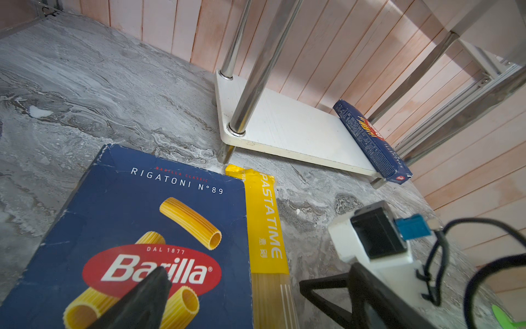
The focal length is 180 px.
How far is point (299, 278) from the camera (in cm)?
25.4
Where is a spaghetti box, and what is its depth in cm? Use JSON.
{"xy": [386, 161], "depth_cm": 41.9}
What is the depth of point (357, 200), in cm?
44.8
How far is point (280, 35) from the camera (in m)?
0.195
